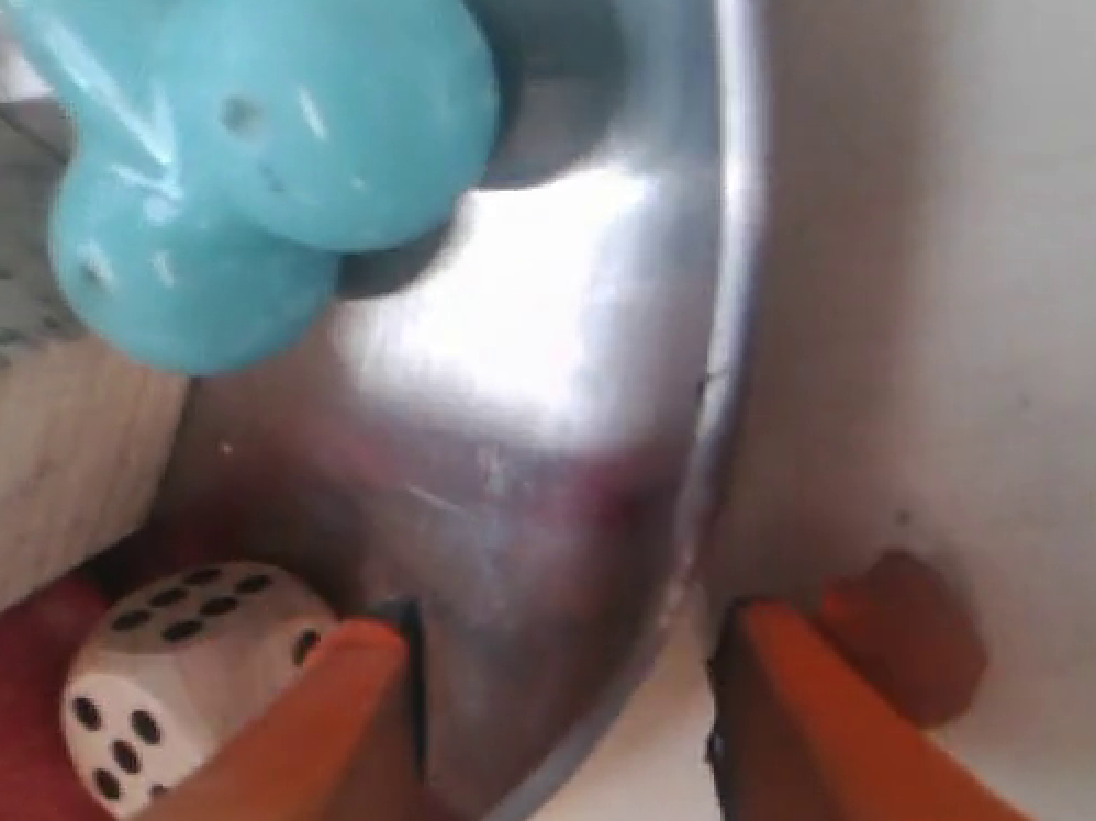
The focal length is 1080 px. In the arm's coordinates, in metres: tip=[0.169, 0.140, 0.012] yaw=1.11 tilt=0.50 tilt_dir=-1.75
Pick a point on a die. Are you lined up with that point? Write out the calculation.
Die: at (200, 648)
Going straight down, the gripper lands at: (619, 619)
Error right in the picture ≈ -0.049 m
Error up in the picture ≈ -0.011 m
Picture right, in the arm's axes = (cos(yaw), sin(yaw)) = (cos(1.11), sin(1.11)) = (0.445, 0.896)
Picture up, in the arm's axes = (-sin(yaw), cos(yaw)) = (-0.896, 0.445)
Move = error right × picture right + error up × picture up = -0.049 × (0.445, 0.896) + (-0.011) × (-0.896, 0.445) = (-0.012, -0.049) m
Goal = tip + move = (0.169, 0.140) + (-0.012, -0.049) = (0.157, 0.091) m
Length of the move = √((-0.012)² + (-0.049)²) = 0.050 m
Lined up (within 0.02 m)? 0.050 ≥ 0.02, so no
